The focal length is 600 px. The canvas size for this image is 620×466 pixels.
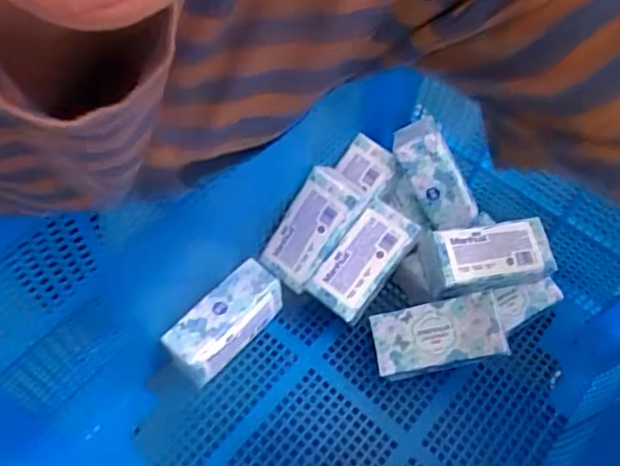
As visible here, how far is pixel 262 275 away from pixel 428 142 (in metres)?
0.300

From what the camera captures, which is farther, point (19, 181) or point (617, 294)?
point (617, 294)

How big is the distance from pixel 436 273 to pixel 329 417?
0.254 m

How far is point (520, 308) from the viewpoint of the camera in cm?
88.4

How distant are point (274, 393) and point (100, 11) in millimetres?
779

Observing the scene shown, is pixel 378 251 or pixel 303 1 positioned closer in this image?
pixel 303 1

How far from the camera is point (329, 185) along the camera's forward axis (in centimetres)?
85.8

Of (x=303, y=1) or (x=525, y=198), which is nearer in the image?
(x=303, y=1)

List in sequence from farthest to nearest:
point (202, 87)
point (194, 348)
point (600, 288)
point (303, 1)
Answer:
point (600, 288)
point (194, 348)
point (202, 87)
point (303, 1)

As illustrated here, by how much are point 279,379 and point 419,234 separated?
0.952 ft

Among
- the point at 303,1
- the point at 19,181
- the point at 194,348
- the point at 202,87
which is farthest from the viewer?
the point at 194,348

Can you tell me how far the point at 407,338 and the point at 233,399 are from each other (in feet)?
0.860

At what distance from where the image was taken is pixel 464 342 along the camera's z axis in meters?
0.797

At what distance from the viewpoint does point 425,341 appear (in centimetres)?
81.7

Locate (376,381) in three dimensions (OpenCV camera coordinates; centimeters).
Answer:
(9.7, 21.7, 87.9)

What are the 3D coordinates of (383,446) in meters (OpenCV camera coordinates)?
(0.103, 0.297, 0.839)

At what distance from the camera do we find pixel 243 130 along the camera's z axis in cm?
29.0

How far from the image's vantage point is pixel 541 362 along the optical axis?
90.7cm

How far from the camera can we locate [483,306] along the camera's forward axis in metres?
0.805

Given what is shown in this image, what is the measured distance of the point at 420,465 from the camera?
2.741 feet

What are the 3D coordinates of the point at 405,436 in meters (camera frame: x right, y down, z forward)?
(0.135, 0.286, 0.849)

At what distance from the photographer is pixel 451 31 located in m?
0.231

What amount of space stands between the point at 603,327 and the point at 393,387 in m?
0.329
